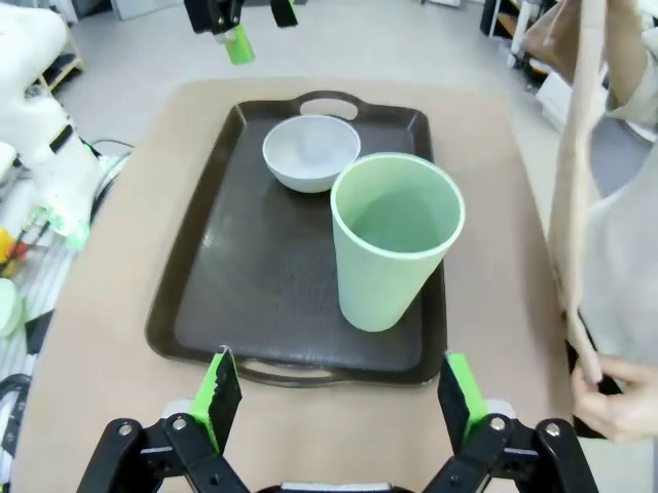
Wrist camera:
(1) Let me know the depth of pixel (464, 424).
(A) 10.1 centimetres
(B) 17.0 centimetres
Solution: A
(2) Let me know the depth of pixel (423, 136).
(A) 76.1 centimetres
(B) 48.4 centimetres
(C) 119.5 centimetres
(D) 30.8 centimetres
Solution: B
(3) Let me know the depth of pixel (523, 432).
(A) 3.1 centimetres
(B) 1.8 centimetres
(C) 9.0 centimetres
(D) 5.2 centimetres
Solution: C
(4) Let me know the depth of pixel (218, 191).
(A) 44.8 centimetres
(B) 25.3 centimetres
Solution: A
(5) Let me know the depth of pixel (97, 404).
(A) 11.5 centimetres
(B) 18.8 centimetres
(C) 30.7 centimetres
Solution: C
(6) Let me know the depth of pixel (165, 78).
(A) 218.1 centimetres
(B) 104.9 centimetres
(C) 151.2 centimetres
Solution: A
